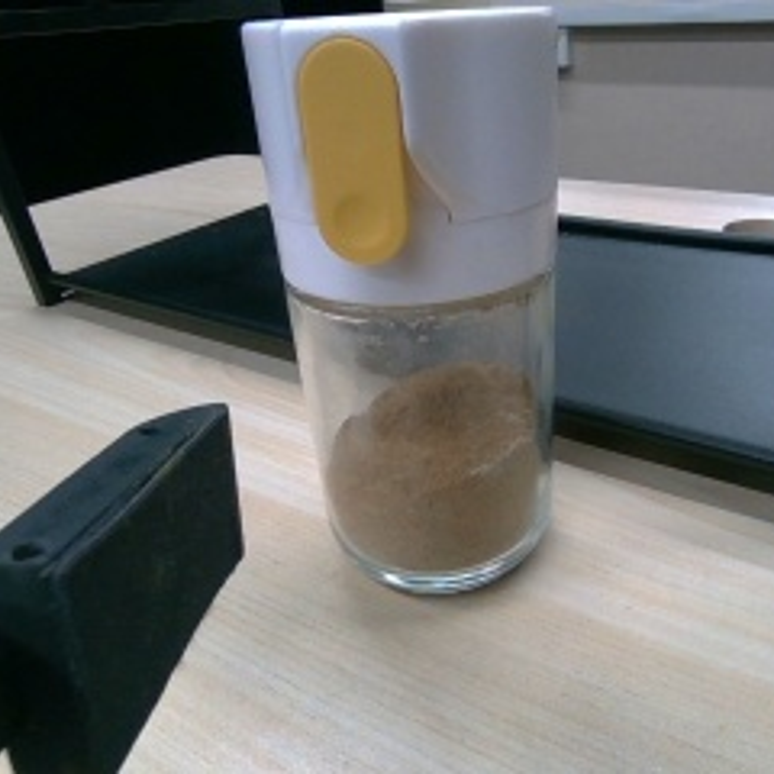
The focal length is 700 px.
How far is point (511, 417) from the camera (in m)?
0.181
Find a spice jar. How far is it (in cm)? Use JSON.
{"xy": [404, 98], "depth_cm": 13.2}
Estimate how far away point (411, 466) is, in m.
0.179
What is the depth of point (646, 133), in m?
1.564
